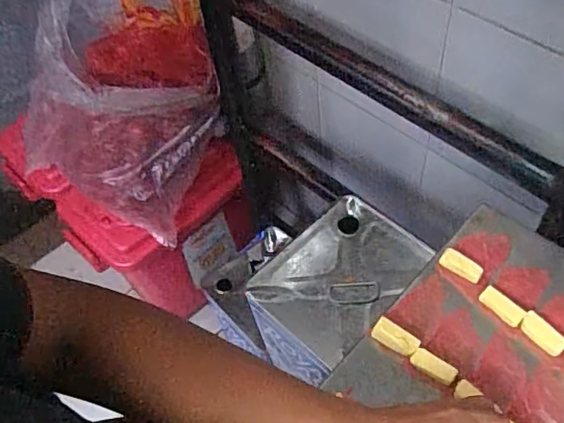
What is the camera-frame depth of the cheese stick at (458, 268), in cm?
58.5
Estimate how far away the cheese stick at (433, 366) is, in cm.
52.8
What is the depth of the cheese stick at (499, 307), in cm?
55.8
